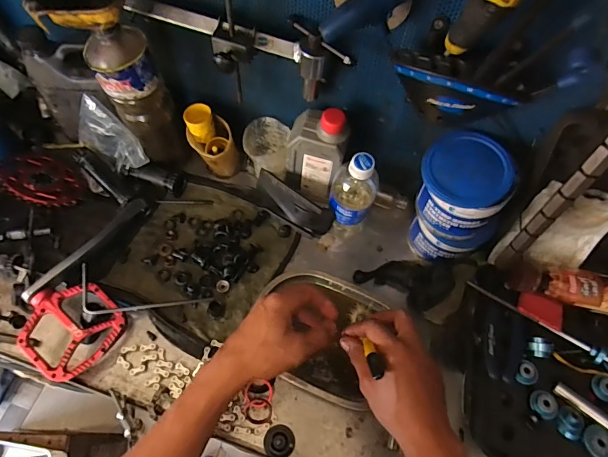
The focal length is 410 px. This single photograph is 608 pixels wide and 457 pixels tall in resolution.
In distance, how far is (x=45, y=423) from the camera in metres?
1.31

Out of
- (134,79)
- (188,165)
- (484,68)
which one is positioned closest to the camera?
(484,68)

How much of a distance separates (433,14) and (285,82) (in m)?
0.20

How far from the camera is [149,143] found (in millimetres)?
636

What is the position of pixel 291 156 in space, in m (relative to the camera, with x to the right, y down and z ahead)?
(-0.018, -0.101, 0.581)

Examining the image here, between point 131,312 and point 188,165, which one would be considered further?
point 188,165

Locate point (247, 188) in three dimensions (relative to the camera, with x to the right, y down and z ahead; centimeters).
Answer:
(-9.0, -6.4, 65.9)

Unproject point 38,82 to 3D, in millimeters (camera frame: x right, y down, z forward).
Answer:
(-366, -201, 570)

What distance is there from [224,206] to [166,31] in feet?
0.83

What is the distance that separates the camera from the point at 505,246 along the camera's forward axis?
55.5cm

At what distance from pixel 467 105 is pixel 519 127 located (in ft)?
0.30

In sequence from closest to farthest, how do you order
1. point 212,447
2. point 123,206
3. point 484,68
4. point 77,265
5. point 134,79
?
point 484,68 < point 134,79 < point 77,265 < point 123,206 < point 212,447

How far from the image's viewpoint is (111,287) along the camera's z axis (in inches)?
23.16

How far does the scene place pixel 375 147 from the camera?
59.8 cm

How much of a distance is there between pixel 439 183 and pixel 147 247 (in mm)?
427

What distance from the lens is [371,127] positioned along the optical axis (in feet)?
1.88

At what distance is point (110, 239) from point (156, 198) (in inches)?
4.21

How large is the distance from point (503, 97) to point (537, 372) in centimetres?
34.2

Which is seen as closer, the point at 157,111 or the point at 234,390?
the point at 234,390

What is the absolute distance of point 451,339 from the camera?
0.57 meters

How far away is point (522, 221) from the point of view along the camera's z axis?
1.709 feet

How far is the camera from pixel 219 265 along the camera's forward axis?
61.1cm

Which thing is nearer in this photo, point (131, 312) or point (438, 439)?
point (438, 439)
